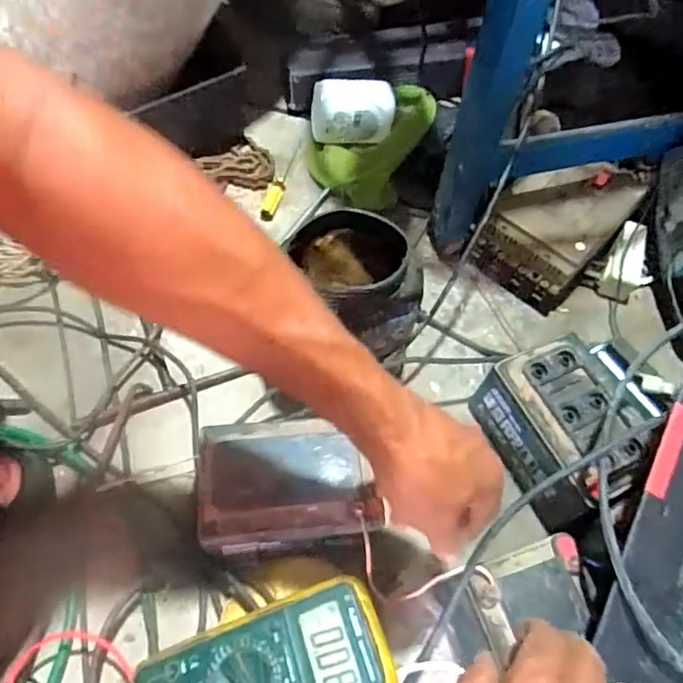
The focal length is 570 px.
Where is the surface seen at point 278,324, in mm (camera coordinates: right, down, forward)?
(-32, -9, 293)

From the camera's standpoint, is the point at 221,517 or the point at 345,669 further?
the point at 221,517

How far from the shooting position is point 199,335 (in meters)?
0.298

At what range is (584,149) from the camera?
0.641m

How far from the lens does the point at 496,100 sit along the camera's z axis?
0.580 meters

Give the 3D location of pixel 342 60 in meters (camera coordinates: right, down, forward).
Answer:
(0.002, -0.417, 0.849)

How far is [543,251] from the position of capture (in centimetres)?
65.9

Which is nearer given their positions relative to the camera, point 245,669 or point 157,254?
point 157,254

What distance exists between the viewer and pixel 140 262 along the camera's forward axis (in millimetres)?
258

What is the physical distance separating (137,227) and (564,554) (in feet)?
1.332

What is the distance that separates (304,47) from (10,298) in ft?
1.875

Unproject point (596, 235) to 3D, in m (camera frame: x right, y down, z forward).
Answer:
(0.299, -0.125, 0.670)

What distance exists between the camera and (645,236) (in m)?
0.724

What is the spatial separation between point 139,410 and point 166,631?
21.7cm

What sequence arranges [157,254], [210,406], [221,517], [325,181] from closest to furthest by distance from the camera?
[157,254] → [221,517] → [210,406] → [325,181]

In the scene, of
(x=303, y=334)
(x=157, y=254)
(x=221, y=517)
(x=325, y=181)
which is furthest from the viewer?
(x=325, y=181)

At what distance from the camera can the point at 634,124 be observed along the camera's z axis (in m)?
0.638

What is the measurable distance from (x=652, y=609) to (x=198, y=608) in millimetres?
367

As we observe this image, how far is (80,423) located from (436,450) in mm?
401

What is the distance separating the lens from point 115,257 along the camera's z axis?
0.840 ft

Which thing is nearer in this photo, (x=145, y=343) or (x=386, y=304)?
(x=386, y=304)

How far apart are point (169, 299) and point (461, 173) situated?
18.24 inches

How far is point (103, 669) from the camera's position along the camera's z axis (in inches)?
18.86
